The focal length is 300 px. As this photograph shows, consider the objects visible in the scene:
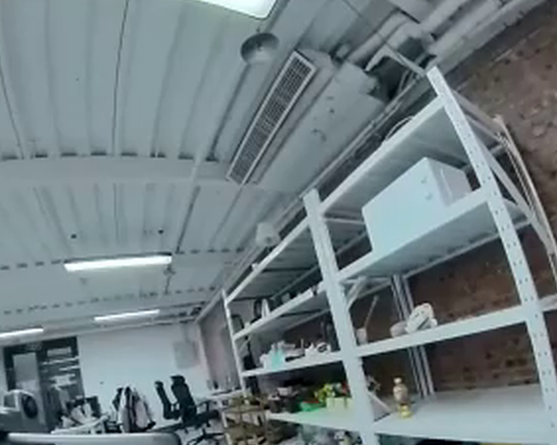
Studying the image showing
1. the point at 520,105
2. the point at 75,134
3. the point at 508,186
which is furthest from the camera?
the point at 75,134

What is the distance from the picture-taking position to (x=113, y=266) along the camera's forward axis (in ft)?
10.425

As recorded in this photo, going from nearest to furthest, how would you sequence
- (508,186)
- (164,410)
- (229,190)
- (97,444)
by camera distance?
(97,444) → (508,186) → (229,190) → (164,410)

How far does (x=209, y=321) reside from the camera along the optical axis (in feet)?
19.738

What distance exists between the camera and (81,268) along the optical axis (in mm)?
3031

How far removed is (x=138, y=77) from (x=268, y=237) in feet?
4.838

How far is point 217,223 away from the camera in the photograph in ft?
12.375

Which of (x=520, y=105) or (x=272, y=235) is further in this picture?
(x=272, y=235)

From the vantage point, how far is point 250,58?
1.525 metres

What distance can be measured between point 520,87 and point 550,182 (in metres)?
0.554

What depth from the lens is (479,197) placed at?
89.8 cm

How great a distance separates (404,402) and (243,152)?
205.7 cm

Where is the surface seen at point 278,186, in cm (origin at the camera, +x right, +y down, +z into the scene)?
(-0.2, -32.4, 272.4)

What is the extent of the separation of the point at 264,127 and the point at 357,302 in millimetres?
1488

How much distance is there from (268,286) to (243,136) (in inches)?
55.61

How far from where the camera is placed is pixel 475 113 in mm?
1185

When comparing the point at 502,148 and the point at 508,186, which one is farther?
the point at 502,148

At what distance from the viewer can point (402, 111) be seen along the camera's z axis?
2.021 metres

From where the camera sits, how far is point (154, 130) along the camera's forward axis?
2.300 meters

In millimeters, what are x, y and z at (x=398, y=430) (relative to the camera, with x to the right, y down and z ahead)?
(547, 938, 1065)

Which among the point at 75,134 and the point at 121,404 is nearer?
the point at 75,134

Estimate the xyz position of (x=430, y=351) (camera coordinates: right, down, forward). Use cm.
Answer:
(98.2, 79.8, 163.0)

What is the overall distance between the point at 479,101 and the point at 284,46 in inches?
47.44
